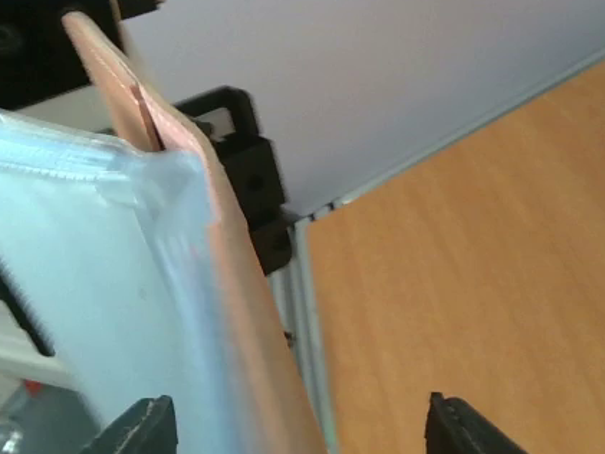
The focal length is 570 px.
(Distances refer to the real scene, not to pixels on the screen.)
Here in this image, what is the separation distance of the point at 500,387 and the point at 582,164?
22.6 cm

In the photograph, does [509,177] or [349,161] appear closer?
[509,177]

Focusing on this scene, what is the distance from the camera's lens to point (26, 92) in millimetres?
158

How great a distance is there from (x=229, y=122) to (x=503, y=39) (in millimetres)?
524

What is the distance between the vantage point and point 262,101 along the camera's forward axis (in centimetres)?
65.8

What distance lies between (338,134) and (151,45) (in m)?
0.242

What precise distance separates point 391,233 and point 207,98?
441 millimetres

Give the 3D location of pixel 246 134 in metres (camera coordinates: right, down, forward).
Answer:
(-0.020, -0.033, 0.204)

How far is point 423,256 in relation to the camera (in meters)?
0.572

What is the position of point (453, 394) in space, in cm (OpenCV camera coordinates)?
(12.5, 13.9, 46.8)

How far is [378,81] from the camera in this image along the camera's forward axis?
25.68 inches

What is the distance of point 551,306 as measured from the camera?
0.464m

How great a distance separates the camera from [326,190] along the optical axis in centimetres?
76.1

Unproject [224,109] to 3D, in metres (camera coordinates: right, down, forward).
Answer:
(-0.027, -0.042, 0.200)

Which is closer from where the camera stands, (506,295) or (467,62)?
(506,295)

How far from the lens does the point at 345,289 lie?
0.606 meters

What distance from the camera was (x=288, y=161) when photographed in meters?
0.722

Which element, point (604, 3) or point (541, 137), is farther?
point (604, 3)

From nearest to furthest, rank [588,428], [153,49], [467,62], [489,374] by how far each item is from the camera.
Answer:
[588,428], [489,374], [153,49], [467,62]

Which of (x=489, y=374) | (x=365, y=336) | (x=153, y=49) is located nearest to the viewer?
(x=489, y=374)

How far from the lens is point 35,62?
0.154 metres

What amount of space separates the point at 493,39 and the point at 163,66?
0.367 metres

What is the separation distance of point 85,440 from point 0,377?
22.2 centimetres
